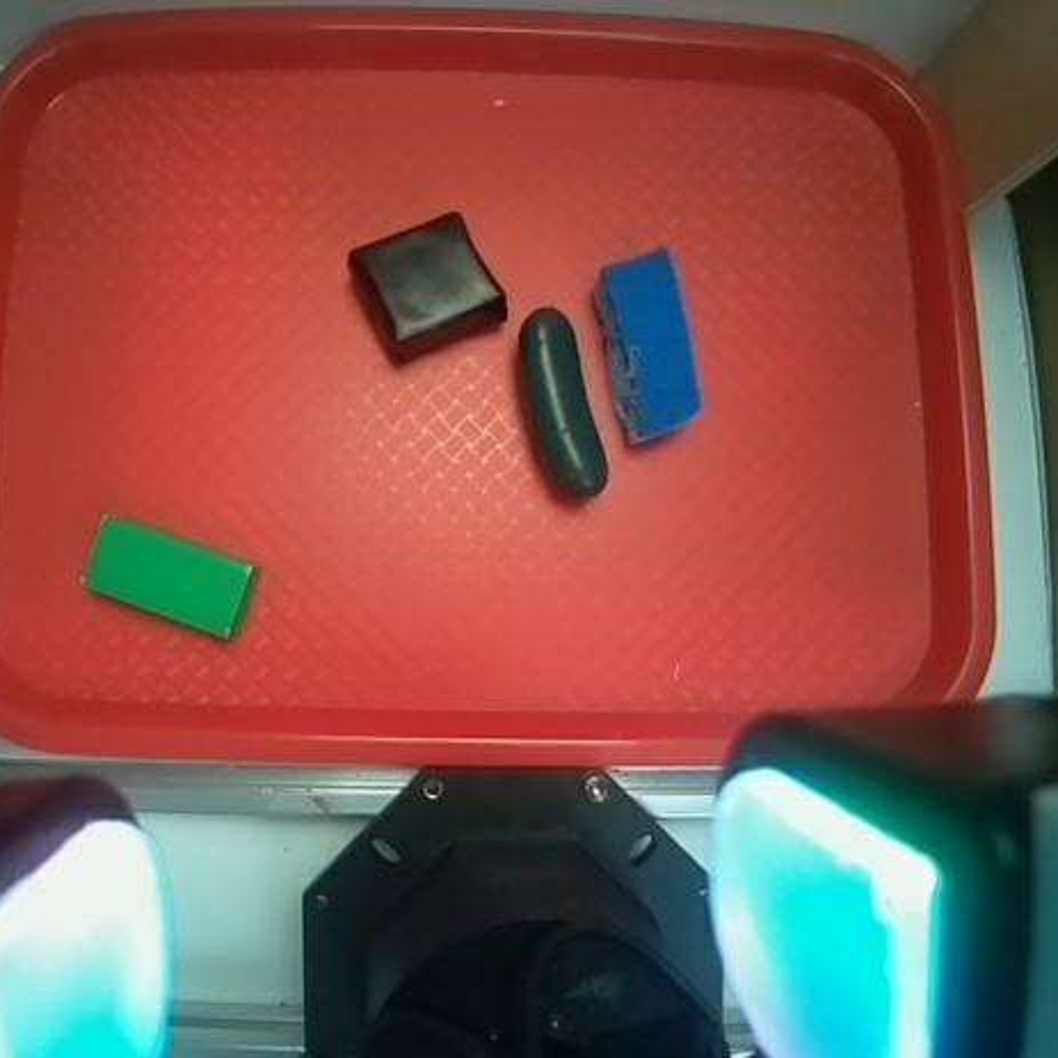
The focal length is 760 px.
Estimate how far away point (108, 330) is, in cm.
29.7
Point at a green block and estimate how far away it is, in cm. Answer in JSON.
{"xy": [167, 574], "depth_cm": 27.8}
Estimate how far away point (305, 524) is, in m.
0.29
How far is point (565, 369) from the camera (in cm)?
28.1
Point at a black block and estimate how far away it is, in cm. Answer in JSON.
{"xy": [426, 286], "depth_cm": 27.6}
